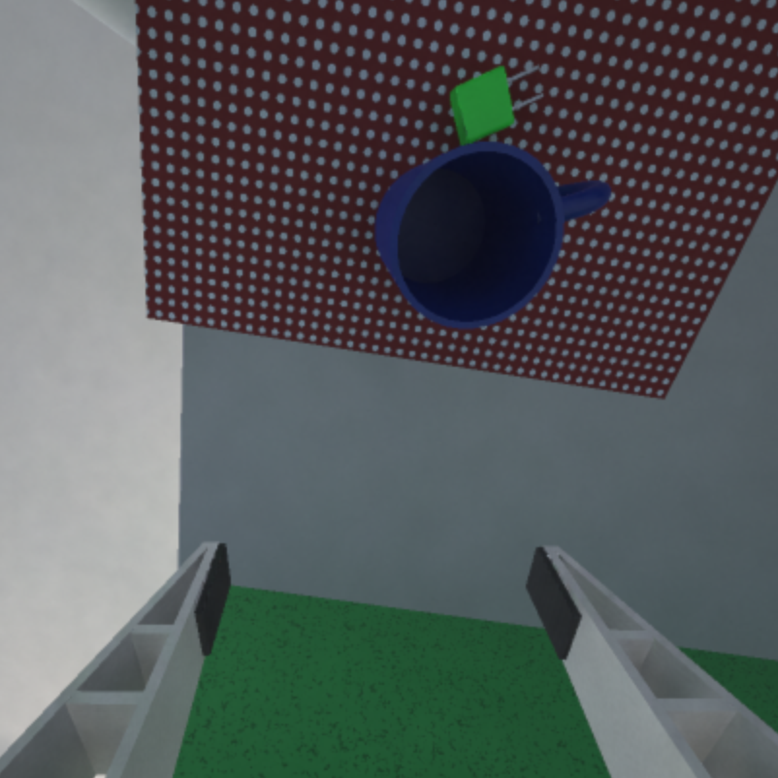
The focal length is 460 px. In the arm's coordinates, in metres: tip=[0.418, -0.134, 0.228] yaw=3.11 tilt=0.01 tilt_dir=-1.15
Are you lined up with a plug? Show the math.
Plug: pixel (486, 105)
Where the gripper would land: (358, 334)
Error right in the picture ≈ 0.063 m
Error up in the picture ≈ 0.125 m
Picture right, in the arm's axes = (cos(yaw), sin(yaw)) = (cos(3.11), sin(3.11)) = (-1.000, 0.032)
Picture up, in the arm's axes = (-sin(yaw), cos(yaw)) = (-0.032, -1.000)
Move = error right * picture right + error up * picture up = 0.063 * (-1.000, 0.032) + 0.125 * (-0.032, -1.000) = (-0.067, -0.123) m
New position = tip + move = (0.418, -0.134) + (-0.067, -0.123) = (0.351, -0.257) m
Distance to move = sqrt((-0.067)^2 + (-0.123)^2) = 0.140 m
Lined up (within 0.02 m)? 0.140 >= 0.02, so no
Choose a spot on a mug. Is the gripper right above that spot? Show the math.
Mug: pixel (478, 231)
Where the gripper would land: (358, 334)
Error right in the picture ≈ 0.071 m
Error up in the picture ≈ 0.064 m
Picture right, in the arm's axes = (cos(yaw), sin(yaw)) = (cos(3.11), sin(3.11)) = (-1.000, 0.032)
Picture up, in the arm's axes = (-sin(yaw), cos(yaw)) = (-0.032, -1.000)
Move = error right * picture right + error up * picture up = 0.071 * (-1.000, 0.032) + 0.064 * (-0.032, -1.000) = (-0.073, -0.062) m
New position = tip + move = (0.418, -0.134) + (-0.073, -0.062) = (0.345, -0.196) m
Distance to move = sqrt((-0.073)^2 + (-0.062)^2) = 0.096 m
Lined up (within 0.02 m)? 0.096 >= 0.02, so no
